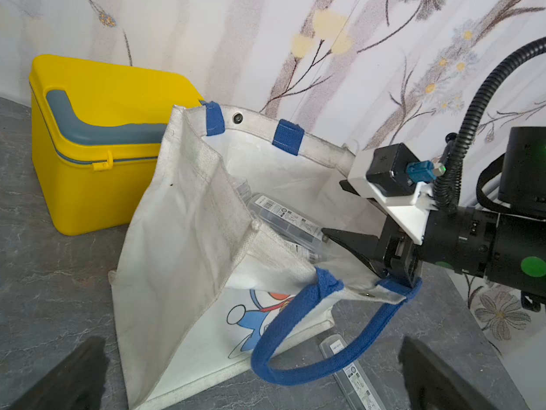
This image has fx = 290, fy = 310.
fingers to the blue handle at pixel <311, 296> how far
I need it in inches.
4.5
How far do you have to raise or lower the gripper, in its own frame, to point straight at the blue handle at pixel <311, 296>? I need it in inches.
down 2.6
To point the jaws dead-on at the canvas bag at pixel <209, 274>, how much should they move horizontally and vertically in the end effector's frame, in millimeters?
left 31 and down 61
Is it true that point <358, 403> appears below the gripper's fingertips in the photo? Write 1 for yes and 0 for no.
1
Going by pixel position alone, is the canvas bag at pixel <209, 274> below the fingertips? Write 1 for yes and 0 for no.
0
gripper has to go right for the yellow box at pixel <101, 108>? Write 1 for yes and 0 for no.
0
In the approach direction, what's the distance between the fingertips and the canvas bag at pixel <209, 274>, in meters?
0.099
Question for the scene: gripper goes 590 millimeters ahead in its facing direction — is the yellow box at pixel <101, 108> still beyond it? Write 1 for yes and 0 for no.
0
